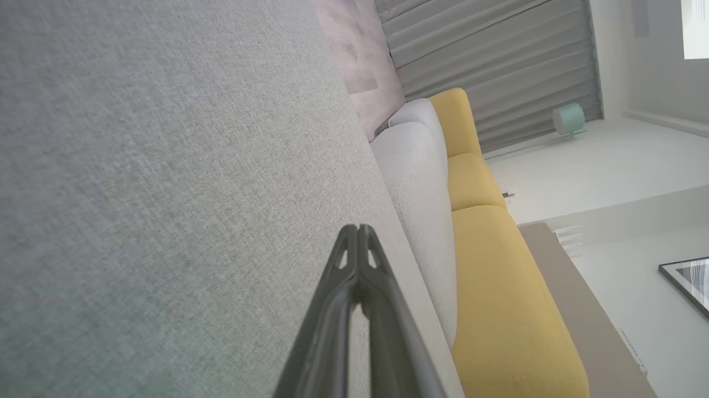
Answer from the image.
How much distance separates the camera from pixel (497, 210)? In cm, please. 155.5 cm.
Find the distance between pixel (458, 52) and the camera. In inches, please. 126.2 in.
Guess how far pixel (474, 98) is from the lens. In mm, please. 3356 mm.
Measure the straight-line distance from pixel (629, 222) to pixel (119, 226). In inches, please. 96.1 in.
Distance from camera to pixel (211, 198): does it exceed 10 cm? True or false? True.
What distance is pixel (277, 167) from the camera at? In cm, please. 18.2 cm.
